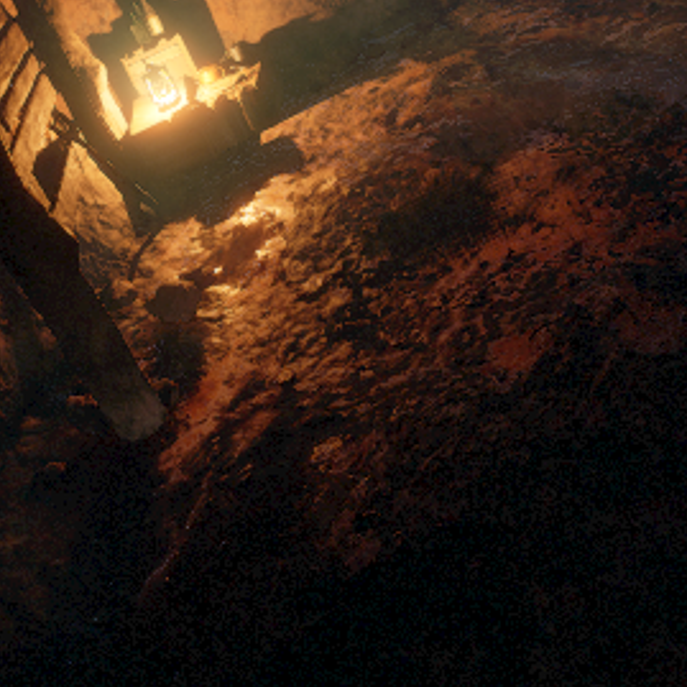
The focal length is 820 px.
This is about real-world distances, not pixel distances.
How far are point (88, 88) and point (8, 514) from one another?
156 inches

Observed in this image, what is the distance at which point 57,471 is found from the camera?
15.7 ft

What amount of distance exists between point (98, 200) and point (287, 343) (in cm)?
242

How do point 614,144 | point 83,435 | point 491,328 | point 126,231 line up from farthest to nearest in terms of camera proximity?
point 126,231
point 614,144
point 83,435
point 491,328

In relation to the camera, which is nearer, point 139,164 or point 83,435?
point 83,435

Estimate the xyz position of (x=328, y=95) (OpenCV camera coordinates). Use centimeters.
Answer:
(-11, -223, 731)

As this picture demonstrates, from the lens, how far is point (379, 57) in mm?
7758

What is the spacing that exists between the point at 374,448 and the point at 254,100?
14.2ft

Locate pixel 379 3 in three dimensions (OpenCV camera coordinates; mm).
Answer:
(440, -3647, 8591)

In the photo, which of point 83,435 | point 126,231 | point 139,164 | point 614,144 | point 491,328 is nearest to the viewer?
point 491,328

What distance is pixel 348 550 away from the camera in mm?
3640

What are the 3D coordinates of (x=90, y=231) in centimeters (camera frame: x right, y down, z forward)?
(-200, -86, 629)

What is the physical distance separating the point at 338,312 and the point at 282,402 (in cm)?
76

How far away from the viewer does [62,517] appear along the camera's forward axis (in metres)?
4.60

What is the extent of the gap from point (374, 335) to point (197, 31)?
5.24 m

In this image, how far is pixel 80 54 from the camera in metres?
6.76

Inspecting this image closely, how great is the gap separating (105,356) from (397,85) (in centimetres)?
376

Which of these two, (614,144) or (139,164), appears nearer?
(614,144)

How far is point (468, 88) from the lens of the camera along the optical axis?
6401mm

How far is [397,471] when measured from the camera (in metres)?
3.89

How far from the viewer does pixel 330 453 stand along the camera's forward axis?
4.12 metres

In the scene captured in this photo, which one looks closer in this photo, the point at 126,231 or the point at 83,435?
the point at 83,435

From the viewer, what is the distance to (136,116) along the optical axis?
7415 millimetres
